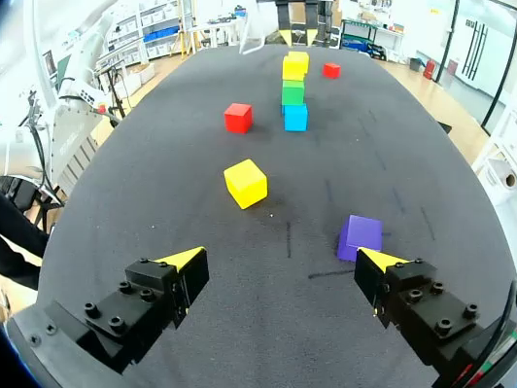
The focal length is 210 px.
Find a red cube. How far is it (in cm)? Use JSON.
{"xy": [238, 115], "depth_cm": 25.7}
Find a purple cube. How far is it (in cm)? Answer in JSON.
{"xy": [361, 231], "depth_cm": 15.1}
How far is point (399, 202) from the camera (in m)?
0.208
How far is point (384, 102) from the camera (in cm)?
37.3
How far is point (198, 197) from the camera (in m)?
0.203
